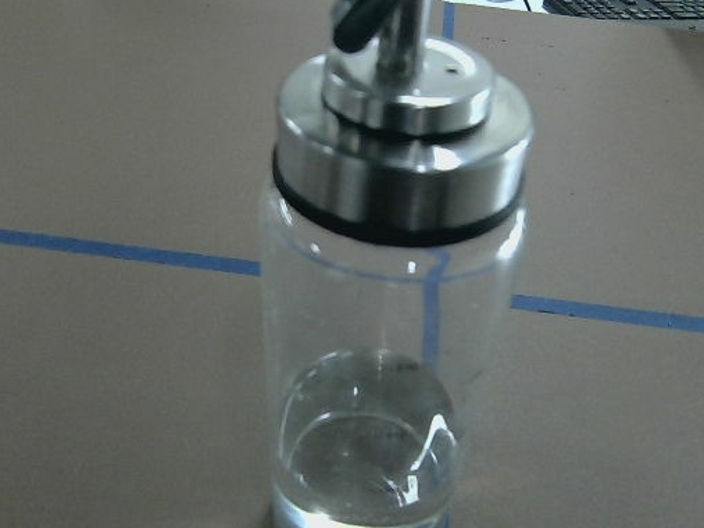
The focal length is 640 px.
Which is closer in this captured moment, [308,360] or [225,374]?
[308,360]

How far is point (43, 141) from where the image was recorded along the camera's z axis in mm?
394

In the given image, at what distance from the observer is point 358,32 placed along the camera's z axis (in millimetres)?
111

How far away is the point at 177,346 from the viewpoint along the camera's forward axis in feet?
0.937

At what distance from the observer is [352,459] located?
0.547 feet

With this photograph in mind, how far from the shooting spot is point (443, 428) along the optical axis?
0.166 meters

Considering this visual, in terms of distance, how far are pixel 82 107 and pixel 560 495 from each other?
36.8cm

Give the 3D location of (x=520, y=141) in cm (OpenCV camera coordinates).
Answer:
(3.2, -2.4, 12.2)

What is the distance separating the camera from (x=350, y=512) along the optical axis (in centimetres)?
18.0

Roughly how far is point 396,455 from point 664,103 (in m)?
0.435

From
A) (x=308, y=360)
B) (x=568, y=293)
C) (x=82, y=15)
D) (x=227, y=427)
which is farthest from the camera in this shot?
(x=82, y=15)

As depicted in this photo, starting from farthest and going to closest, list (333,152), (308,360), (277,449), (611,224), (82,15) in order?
(82,15) → (611,224) → (277,449) → (308,360) → (333,152)

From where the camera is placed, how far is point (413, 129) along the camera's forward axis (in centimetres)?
11.5

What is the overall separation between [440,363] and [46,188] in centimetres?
29.3

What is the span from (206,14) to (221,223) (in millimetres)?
287

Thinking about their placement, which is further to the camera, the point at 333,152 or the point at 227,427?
the point at 227,427

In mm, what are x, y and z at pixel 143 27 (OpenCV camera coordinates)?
(-171, -195, 524)

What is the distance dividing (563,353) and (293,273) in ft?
0.654

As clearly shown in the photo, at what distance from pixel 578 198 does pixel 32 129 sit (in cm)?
34.1

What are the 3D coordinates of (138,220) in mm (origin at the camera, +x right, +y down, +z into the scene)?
(-114, -24, 346)

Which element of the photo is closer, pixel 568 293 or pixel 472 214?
pixel 472 214

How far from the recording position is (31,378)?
0.881ft

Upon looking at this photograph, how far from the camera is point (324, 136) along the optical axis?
0.383 ft
